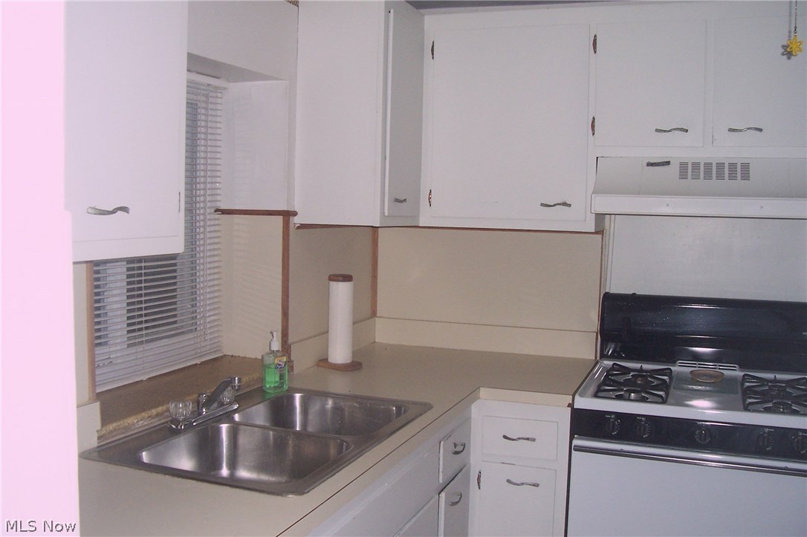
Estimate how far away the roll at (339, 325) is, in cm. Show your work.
Edges: (341, 273), (340, 364)
True span ≈ 31.8 cm
Span in the image = √((341 − 340)² + (364 − 273)²) = 91 px
Focal length ≈ 760 px
Distance = focal length × true span ÷ span in the image = 760 × 31.8 ÷ 91 = 265.6 cm
